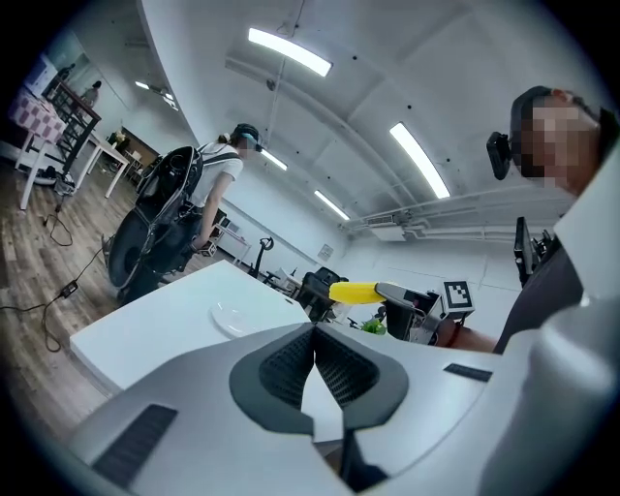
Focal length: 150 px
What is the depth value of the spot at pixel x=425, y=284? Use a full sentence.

Relative to the camera, the spot at pixel x=425, y=284 sits at a depth of 247cm.

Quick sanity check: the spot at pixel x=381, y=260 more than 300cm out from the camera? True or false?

true

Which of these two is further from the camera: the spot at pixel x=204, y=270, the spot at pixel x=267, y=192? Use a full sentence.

Looking at the spot at pixel x=204, y=270 and the spot at pixel x=267, y=192, the one further back is the spot at pixel x=267, y=192.

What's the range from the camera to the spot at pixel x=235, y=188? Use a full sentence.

The depth of the spot at pixel x=235, y=188 is 440cm.

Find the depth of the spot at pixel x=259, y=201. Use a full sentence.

Looking through the camera, the spot at pixel x=259, y=201 is about 467cm away.

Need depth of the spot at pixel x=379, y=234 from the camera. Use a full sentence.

The camera sees the spot at pixel x=379, y=234 at a depth of 392cm.

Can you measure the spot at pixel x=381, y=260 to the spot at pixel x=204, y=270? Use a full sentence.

The distance separating the spot at pixel x=381, y=260 and the spot at pixel x=204, y=270 is roughly 411cm.

